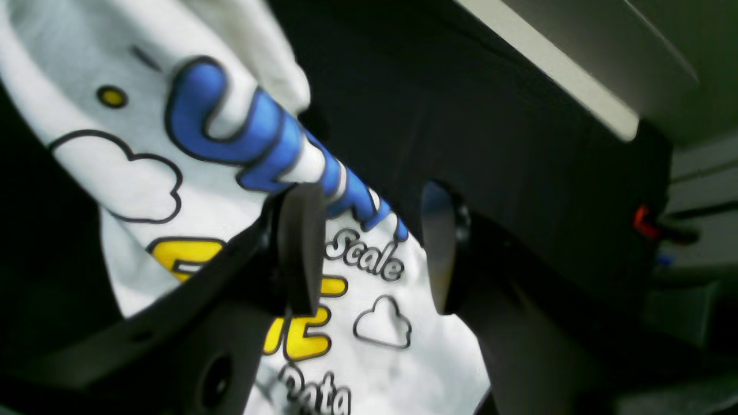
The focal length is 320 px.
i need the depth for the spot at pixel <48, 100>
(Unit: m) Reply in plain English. 0.148 meters.
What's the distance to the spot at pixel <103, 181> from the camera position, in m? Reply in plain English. Close to 0.167 meters.
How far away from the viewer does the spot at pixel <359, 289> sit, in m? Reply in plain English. The depth is 0.287 meters.
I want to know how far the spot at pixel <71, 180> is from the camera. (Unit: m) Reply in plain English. 0.249 meters or so.
